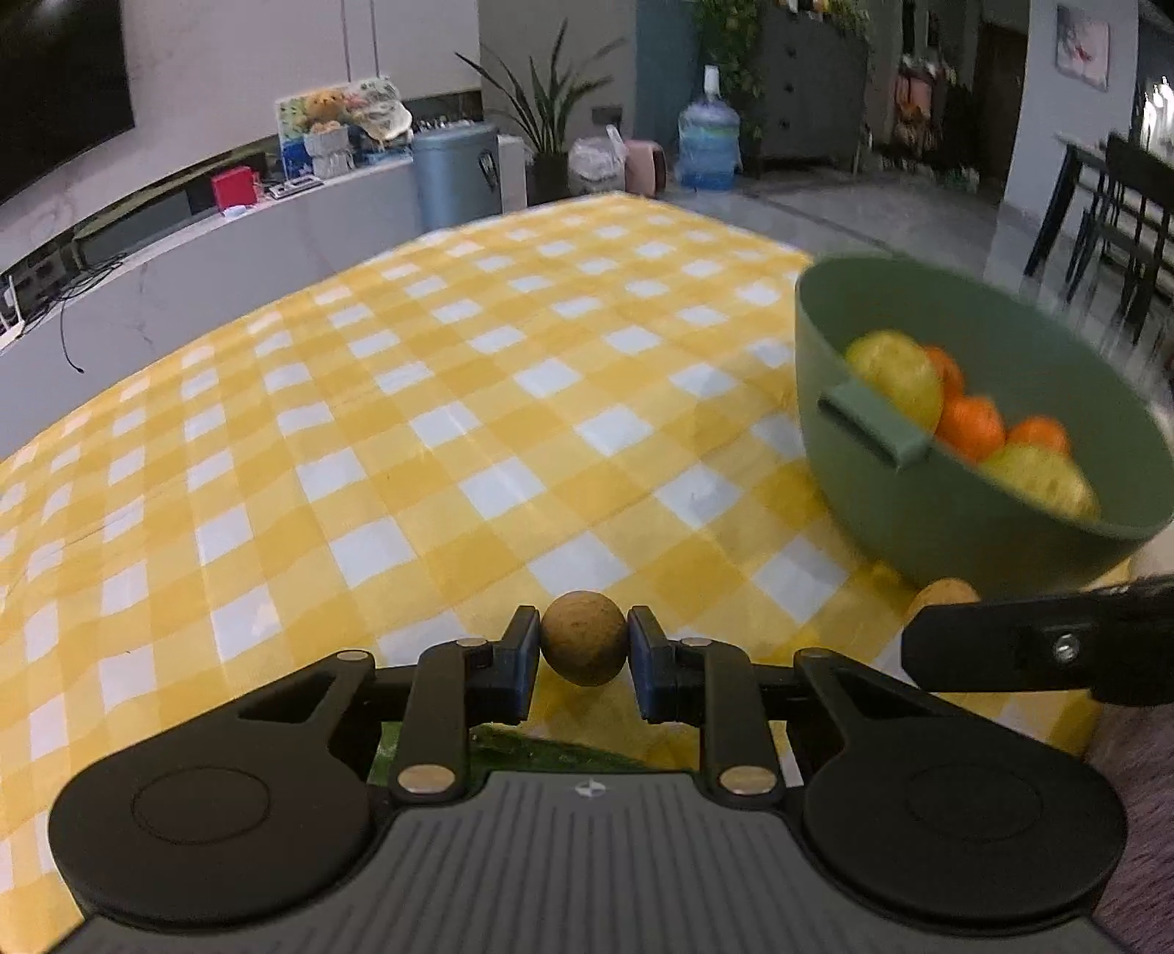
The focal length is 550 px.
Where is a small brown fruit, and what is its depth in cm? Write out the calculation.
Location: (585, 637)
Edges: (585, 591), (585, 686)
Span in pixels = 686 − 591 = 95 px
Physical span ≈ 2.5 cm
Distance = focal length × physical span / span in pixels = 550 × 2.5 / 95 = 14.5 cm
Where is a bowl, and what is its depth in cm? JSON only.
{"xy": [916, 514], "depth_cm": 14.8}
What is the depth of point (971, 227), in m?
2.260
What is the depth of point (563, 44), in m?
1.592
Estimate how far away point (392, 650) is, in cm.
17.4
